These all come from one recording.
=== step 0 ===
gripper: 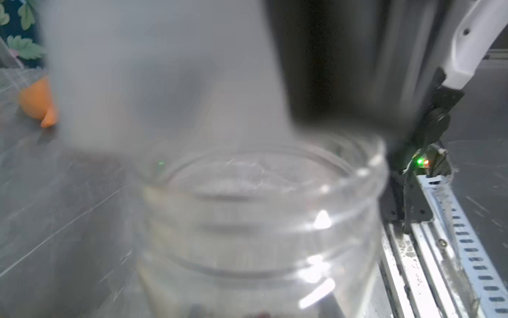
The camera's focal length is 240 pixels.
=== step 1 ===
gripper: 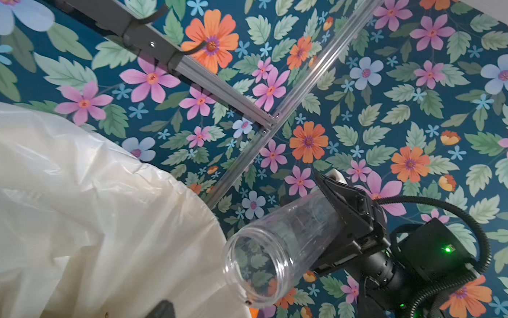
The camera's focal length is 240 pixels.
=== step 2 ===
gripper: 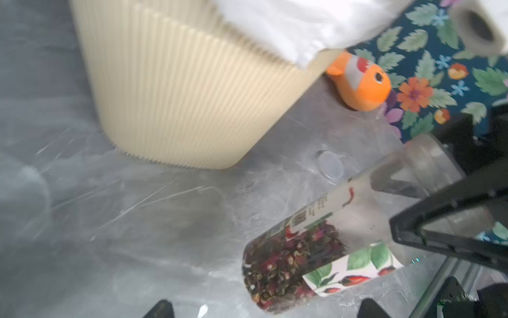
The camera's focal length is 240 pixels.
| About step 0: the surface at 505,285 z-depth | 26.0 centimetres |
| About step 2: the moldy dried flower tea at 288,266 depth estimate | 17.6 centimetres |
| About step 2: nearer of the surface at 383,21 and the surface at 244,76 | the surface at 383,21 |
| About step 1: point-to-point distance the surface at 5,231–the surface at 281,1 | 53.2 centimetres |
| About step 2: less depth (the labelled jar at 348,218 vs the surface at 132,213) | the labelled jar at 348,218 |
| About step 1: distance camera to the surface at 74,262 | 29.4 centimetres |
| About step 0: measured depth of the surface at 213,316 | 20.8 centimetres |
